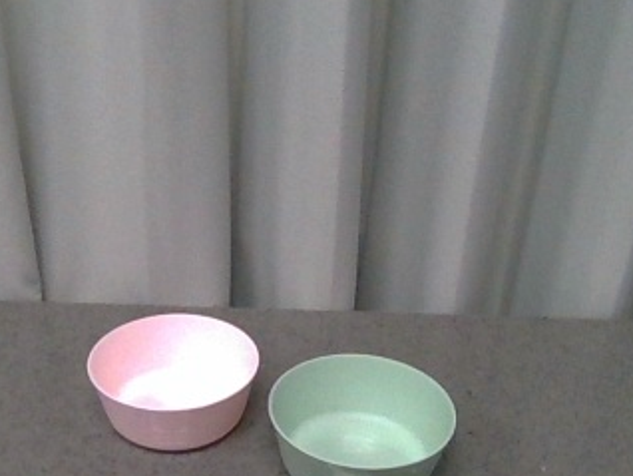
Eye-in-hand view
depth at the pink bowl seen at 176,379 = 59.3 centimeters
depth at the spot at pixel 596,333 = 70.4 centimeters
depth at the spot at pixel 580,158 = 70.1 centimeters
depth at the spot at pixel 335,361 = 55.7 centimeters
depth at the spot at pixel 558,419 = 58.3 centimeters
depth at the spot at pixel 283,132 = 66.3 centimeters
